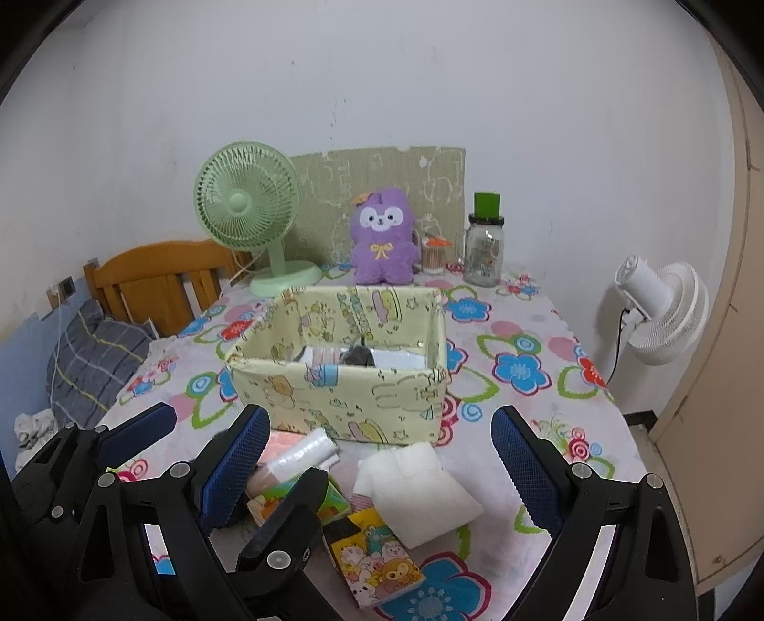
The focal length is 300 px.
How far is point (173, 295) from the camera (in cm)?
81.0
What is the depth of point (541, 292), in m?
0.537
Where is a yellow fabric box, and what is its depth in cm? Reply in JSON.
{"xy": [344, 397], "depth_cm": 23.5}
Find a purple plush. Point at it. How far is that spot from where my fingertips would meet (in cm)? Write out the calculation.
Where the fingertips would meet: pixel (382, 408), depth ≈ 12.9 cm
Purple plush: pixel (382, 239), depth ≈ 56.6 cm
Ahead = object depth − fingertip depth = 56.6 − 12.9 = 43.7 cm
Right of the fingertips ≈ 0.4 cm
Down from the fingertips ≈ -21.0 cm
Straight-line distance = √(ahead² + right² + down²) = √(43.7² + 0.4² + (-21.0)²) = 48.5 cm
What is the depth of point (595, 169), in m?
0.504
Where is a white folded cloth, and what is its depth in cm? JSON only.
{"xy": [420, 492], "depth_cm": 19.7}
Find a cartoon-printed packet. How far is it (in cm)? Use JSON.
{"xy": [377, 559], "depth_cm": 15.5}
